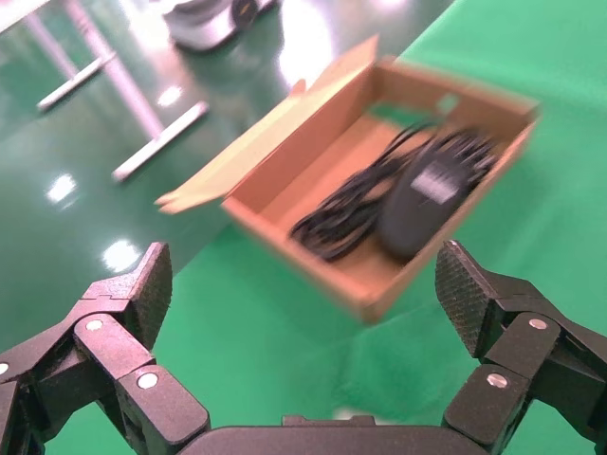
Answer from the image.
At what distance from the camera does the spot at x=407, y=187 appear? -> 36.9 centimetres.
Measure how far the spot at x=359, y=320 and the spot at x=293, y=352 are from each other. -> 6.4 centimetres.
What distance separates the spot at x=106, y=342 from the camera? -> 9.9 centimetres.
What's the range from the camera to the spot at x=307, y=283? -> 39.2 centimetres.
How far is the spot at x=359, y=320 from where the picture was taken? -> 36.1 centimetres.
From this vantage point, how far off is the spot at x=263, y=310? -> 38.7 centimetres.
